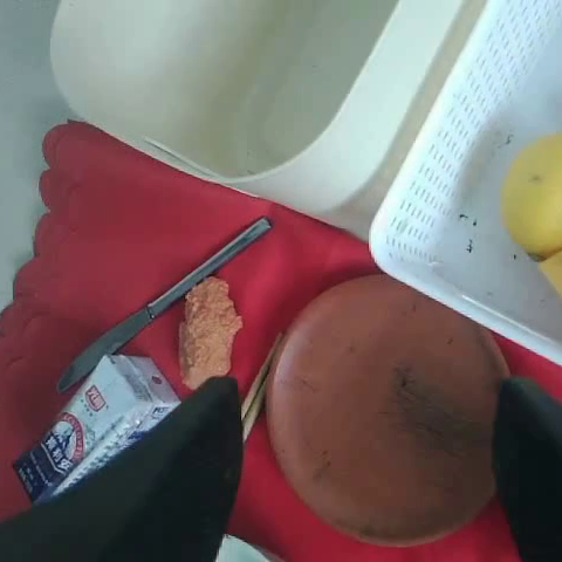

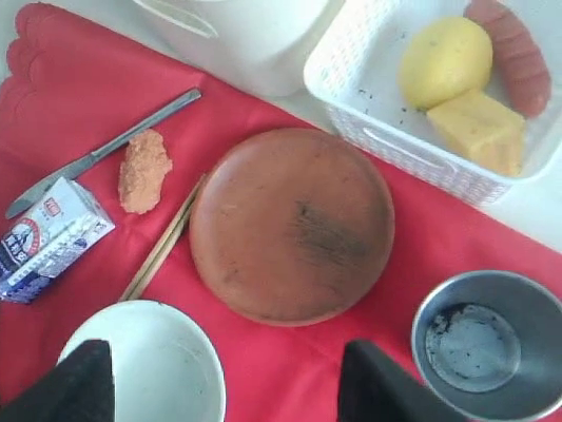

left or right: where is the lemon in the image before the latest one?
Right.
